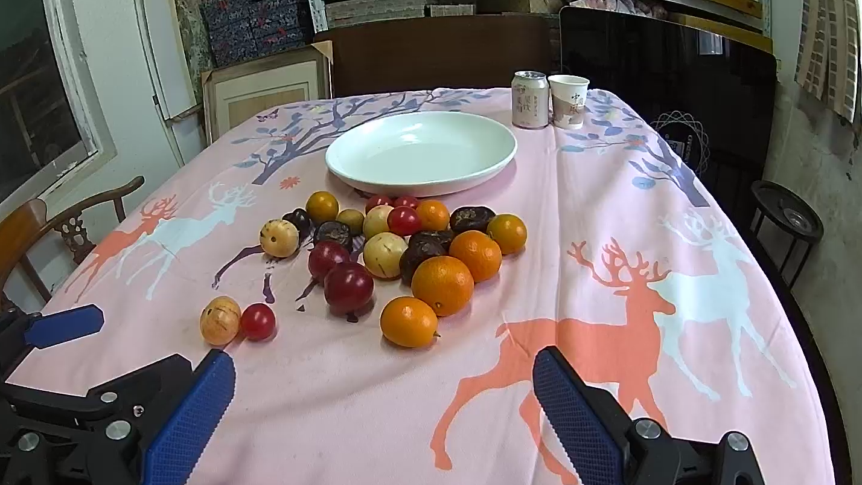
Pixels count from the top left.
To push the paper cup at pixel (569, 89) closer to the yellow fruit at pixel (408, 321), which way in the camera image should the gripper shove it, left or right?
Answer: left
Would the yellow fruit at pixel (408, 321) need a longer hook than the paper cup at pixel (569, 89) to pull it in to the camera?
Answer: no
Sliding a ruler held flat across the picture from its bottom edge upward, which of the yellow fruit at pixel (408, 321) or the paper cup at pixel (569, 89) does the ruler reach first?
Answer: the yellow fruit
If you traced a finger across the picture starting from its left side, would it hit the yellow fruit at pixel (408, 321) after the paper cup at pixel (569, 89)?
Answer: no
